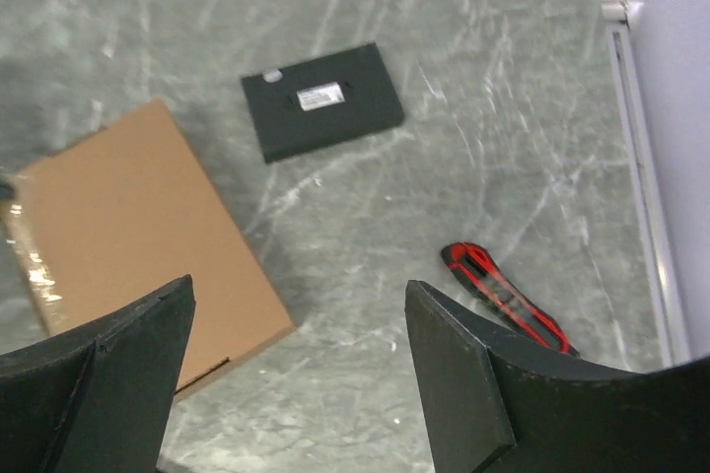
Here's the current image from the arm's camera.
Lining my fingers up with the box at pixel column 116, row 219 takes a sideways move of 17.8 cm to the left.
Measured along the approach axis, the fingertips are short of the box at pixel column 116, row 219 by 17.8 cm.
